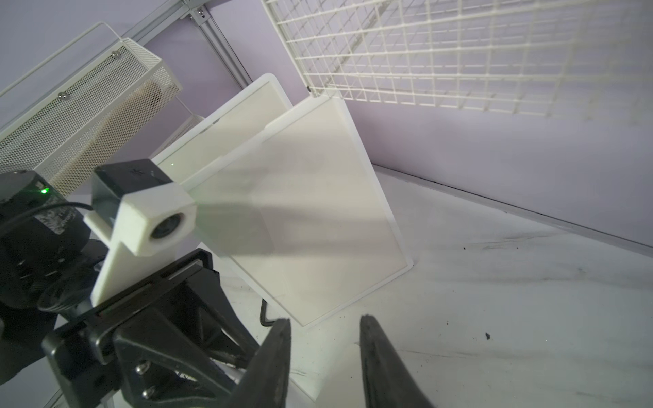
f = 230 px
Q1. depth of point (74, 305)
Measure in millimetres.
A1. About 159 millimetres

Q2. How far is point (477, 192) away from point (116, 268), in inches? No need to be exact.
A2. About 20 inches

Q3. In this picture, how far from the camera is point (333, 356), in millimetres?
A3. About 372 millimetres

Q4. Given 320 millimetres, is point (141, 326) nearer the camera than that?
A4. Yep

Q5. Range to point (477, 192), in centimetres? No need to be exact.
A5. About 43 centimetres

